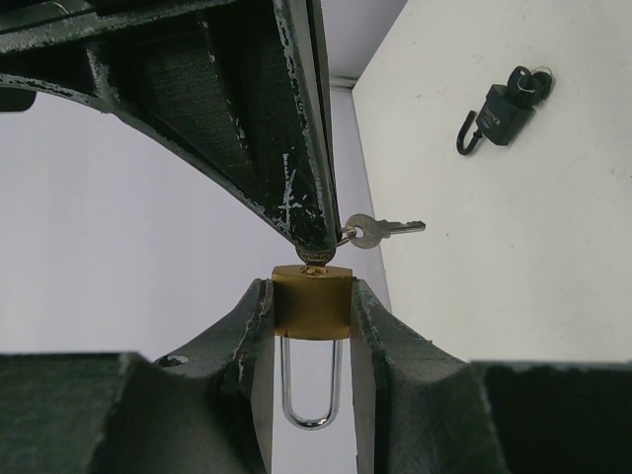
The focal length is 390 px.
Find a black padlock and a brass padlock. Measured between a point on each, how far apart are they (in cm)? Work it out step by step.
Black padlock: pixel (506, 113), depth ~ 42.0 cm
Brass padlock: pixel (312, 295), depth ~ 13.8 cm
Offset across the image ~ 26.3 cm
Depth offset = 42.0 - 13.8 = 28.2 cm
Total distance = sqrt(offset across the image**2 + depth offset**2) = sqrt(26.3**2 + 28.2**2) = 38.6 cm
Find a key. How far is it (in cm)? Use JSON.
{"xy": [373, 231], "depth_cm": 14.4}
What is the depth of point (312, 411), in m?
0.65
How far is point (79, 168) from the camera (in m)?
0.65
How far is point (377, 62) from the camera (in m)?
0.73
